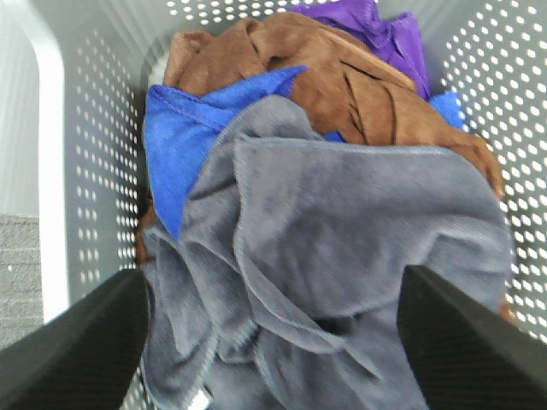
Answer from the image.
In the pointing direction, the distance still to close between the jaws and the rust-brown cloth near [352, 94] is 20 cm.
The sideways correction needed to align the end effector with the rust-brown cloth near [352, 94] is 6 cm right.
